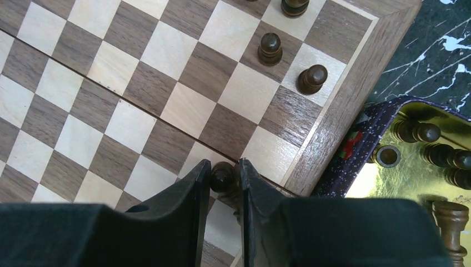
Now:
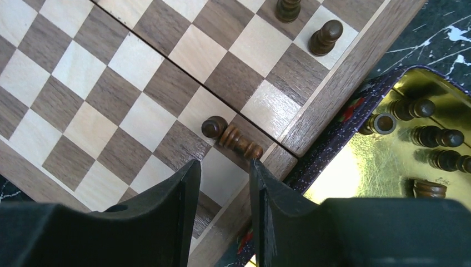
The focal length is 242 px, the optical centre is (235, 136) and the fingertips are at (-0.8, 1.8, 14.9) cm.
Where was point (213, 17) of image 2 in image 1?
[197, 72]
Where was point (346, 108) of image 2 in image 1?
[346, 141]
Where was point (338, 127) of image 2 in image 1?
[340, 164]
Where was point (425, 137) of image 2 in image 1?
[435, 157]
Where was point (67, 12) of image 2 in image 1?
[60, 89]
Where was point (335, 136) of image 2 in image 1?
[339, 173]
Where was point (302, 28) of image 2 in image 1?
[288, 69]
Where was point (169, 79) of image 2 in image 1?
[164, 139]
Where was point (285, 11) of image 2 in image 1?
[267, 58]
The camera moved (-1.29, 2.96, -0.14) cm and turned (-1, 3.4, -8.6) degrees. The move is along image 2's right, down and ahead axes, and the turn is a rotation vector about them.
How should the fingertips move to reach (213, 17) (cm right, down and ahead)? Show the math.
In image 1: (197, 72)
Lens distortion: small
With the camera's turn undone = (197, 72) rotated by (1, -3.4, 8.6) degrees = (192, 61)
Parallax in y = 61 - 17 = 44 px
Pixels from centre = 61 - 136 = -75 px
Depth = (focal length × move down - pixels from centre × move ahead) / parallax = (242 × 2.96 - (-75) × (-0.14)) / 44 = (716.32 - 10.5) / 44 = 705.82 / 44 = 16.0 cm
Right of the camera = (x - centre x) × depth / focal length = (213 - 235) × 16.0 / 242 = -1.5 cm
Down from the camera = (y - centre y) × depth / focal length = (17 - 136) × 16.0 / 242 = -7.9 cm
From the fingertips = (right, down, depth) - fingertips = (-1.5, -7.9, 16.0) - (-0.8, 1.8, 14.9) = (-0.7, -9.7, 1.1) cm
Between the fingers? no
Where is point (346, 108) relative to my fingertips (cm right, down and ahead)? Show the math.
In image 1: (346, 141)
Lens distortion: small
With the camera's turn undone = (346, 141) rotated by (1, -3.4, 8.6) degrees = (327, 152)
Parallax in y = 152 - 108 = 44 px
Pixels from centre = 152 - 136 = 16 px
Depth = (focal length × move down - pixels from centre × move ahead) / parallax = (242 × 2.96 - 16 × (-0.14)) / 44 = (716.32 - (-2.24)) / 44 = 718.56 / 44 = 16.3 cm
Right of the camera = (x - centre x) × depth / focal length = (346 - 235) × 16.3 / 242 = 7.5 cm
Down from the camera = (y - centre y) × depth / focal length = (108 - 136) × 16.3 / 242 = -1.9 cm
From the fingertips = (right, down, depth) - fingertips = (7.5, -1.9, 16.3) - (-0.8, 1.8, 14.9) = (8.3, -3.7, 1.4) cm
Between the fingers? no
